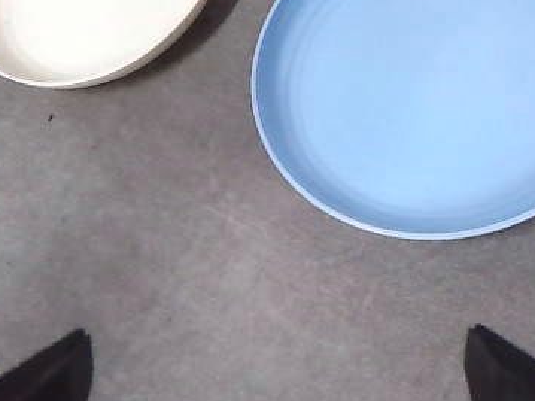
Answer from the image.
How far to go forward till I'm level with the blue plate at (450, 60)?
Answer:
The blue plate at (450, 60) is 26.6 cm ahead.
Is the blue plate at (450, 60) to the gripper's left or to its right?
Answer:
That's right.
